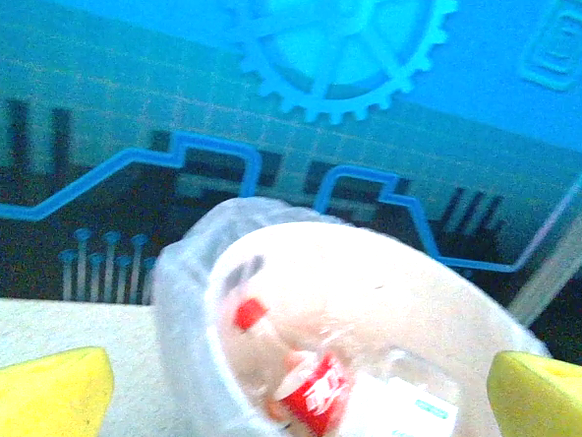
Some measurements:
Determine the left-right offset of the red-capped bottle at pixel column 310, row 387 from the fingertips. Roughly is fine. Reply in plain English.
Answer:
1 cm right or so.
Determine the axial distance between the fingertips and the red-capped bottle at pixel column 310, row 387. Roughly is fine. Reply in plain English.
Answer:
Close to 16 cm.
